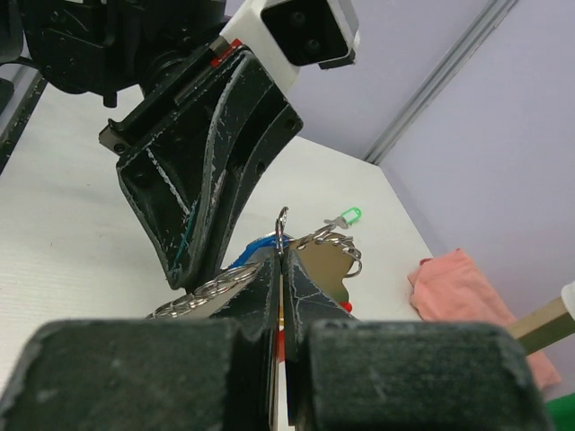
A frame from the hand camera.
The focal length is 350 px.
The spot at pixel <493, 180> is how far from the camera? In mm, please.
Estimated at 652 millimeters.
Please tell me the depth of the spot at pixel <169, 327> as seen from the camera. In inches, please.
About 1.3 inches from the camera.
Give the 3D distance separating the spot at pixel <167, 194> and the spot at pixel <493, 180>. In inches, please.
I get 25.8 inches.
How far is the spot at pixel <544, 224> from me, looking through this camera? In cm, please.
I'd estimate 56.6 centimeters.
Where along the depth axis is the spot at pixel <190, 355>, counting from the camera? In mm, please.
It's about 32 millimeters away.
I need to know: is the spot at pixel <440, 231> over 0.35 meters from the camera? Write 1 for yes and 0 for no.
1
